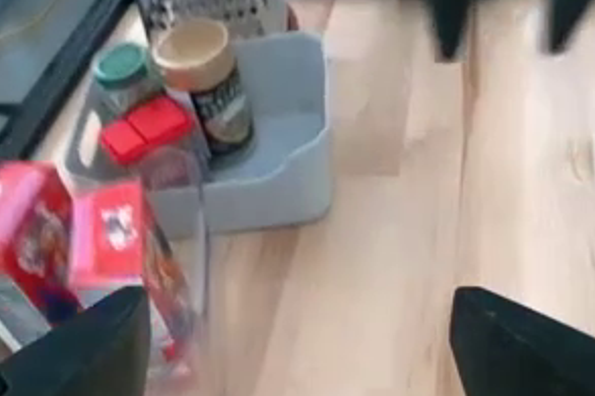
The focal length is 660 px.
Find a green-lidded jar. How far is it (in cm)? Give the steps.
Location: (124, 78)
Edges: (100, 87), (149, 68)
Size in the image = √((149 − 100)² + (87 − 68)²) = 53 px
Physical size ≈ 4.0 cm
Distance from the camera = focal length × physical size ÷ size in the image = 660 × 4.0 ÷ 53 = 49.8 cm
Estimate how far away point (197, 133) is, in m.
0.509
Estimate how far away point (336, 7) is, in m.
0.690
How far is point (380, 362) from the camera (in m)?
0.410
